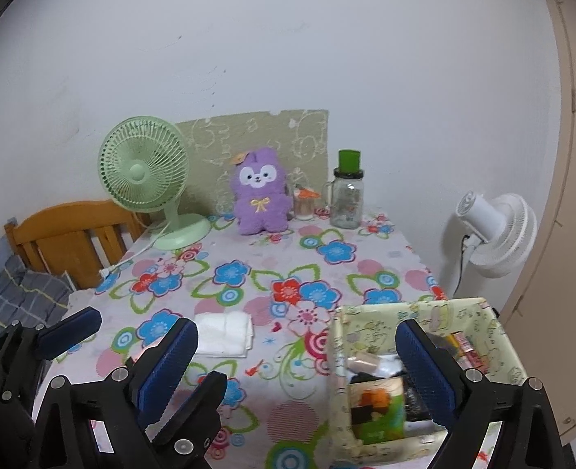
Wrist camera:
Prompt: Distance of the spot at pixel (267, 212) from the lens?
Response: 0.584 meters.

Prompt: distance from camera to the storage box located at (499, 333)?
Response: 0.186 meters.

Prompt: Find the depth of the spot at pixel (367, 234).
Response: 0.578 meters.

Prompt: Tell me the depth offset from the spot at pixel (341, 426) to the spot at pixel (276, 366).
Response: 0.151 meters.

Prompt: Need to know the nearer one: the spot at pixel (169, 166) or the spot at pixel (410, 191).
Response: The spot at pixel (169, 166).

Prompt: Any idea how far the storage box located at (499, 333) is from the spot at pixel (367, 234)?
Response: 0.409 meters.

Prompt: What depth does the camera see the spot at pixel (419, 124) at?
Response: 0.611 meters.

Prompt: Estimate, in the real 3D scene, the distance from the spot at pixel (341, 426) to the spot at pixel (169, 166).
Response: 0.500 meters.

